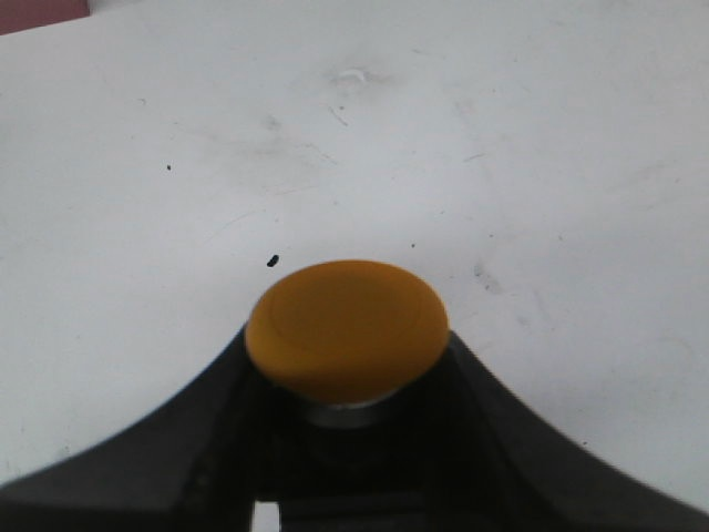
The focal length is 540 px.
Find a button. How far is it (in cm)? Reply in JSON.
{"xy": [346, 331], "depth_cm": 9.9}
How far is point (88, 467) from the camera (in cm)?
6.6
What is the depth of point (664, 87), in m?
0.24
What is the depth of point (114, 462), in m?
0.07
